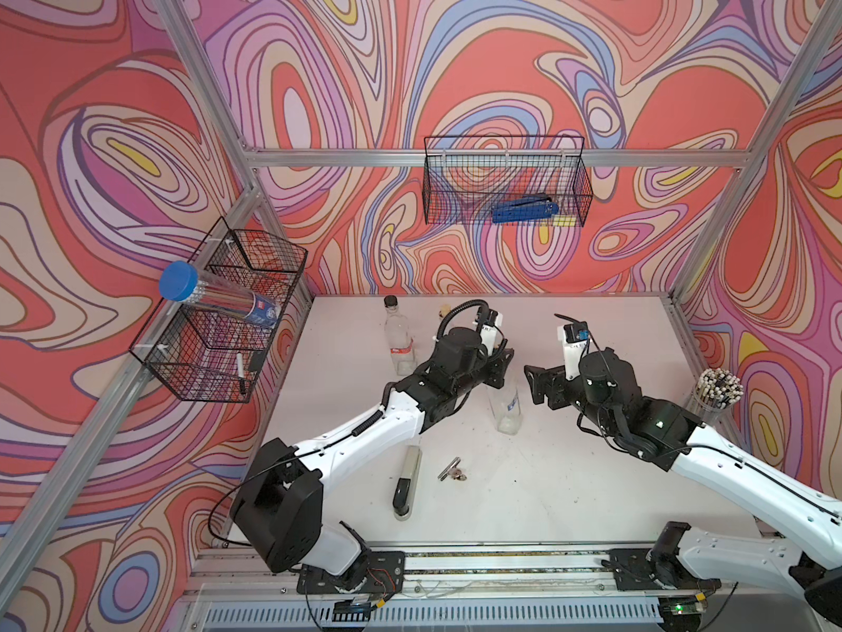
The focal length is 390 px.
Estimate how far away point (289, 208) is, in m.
1.018
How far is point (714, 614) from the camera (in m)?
0.696
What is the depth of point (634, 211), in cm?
103.7
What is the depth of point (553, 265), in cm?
119.1
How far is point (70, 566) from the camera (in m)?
0.530
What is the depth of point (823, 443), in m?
0.745
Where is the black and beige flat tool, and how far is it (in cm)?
(403, 496), 79.6 cm
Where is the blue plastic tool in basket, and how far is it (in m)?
(543, 206), 0.879 m
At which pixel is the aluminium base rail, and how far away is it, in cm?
(407, 586), 74.5 cm
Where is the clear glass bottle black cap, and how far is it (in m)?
(396, 324), 0.890 m
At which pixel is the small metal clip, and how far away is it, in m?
(451, 469), 0.873 m
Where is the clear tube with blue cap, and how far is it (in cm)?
(180, 280), 63.3 cm
